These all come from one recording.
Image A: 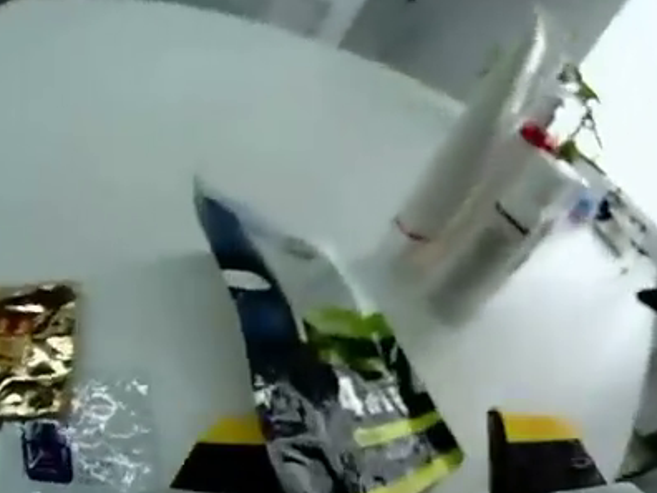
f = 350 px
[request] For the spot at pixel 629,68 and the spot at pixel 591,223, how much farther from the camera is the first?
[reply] approx. 58.3 centimeters
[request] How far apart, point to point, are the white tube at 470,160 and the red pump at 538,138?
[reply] approx. 6.5 centimeters
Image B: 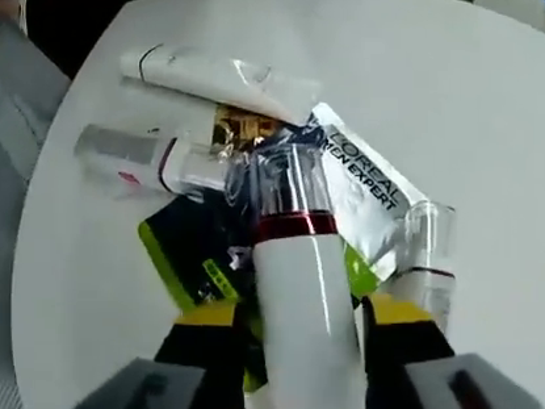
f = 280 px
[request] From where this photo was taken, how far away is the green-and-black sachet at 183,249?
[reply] approx. 15.3 centimeters
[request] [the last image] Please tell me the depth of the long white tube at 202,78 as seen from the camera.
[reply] approx. 19.2 centimeters
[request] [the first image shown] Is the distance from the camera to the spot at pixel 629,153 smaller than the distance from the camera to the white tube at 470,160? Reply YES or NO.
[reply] NO
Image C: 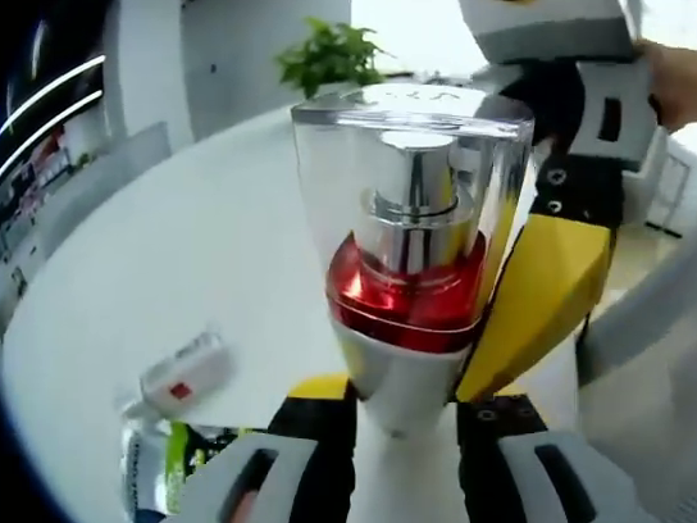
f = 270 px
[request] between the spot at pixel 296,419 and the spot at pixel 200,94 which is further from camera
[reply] the spot at pixel 200,94
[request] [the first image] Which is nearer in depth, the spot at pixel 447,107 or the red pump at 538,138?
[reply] the red pump at 538,138
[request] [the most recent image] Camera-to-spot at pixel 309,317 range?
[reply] approx. 21.8 centimeters
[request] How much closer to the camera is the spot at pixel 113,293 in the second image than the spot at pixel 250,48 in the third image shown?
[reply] 173.7 centimeters
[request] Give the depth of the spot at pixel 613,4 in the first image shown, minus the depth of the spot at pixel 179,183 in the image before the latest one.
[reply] 118.0 centimeters
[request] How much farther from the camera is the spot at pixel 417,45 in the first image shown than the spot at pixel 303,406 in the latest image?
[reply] 245.7 centimeters
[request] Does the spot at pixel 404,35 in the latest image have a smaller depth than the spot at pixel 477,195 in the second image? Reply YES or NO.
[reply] NO
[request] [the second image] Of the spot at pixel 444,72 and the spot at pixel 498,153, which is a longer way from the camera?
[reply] the spot at pixel 444,72
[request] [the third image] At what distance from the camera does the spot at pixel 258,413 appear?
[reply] approx. 15.8 centimeters
